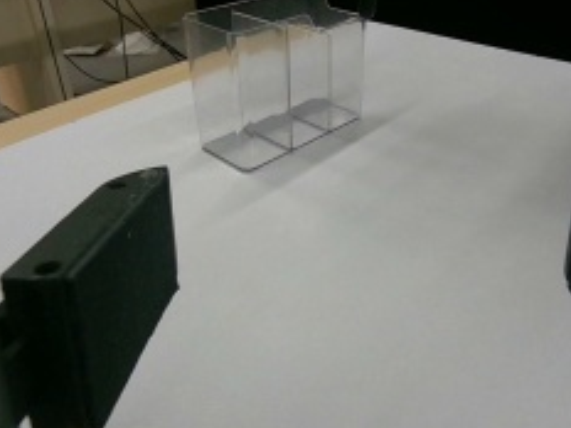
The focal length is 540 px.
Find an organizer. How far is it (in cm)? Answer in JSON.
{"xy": [274, 45], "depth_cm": 34.8}
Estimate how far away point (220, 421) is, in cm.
21.4
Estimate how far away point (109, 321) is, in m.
0.07
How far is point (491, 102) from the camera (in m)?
0.48
